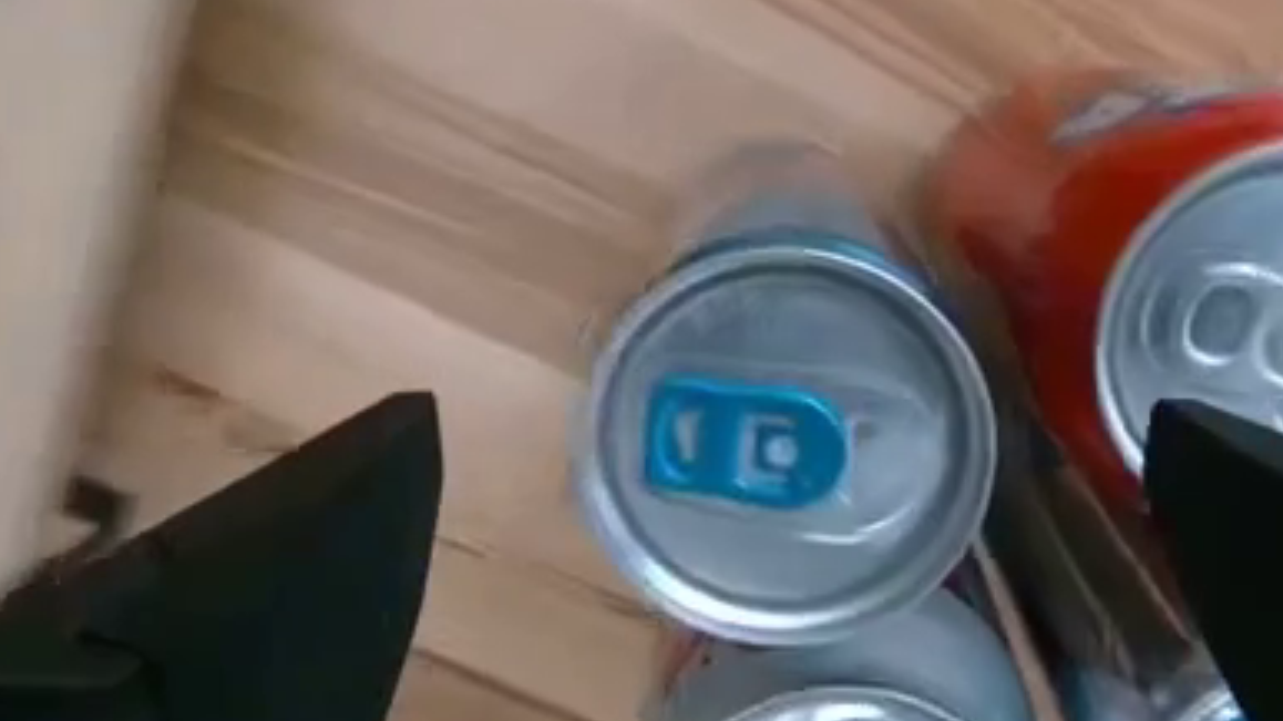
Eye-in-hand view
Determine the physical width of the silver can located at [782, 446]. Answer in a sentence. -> My estimate is 5.2 cm.
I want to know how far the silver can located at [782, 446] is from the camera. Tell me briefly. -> Somewhere near 13.5 cm.
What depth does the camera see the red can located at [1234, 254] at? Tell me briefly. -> Close to 13.8 cm.
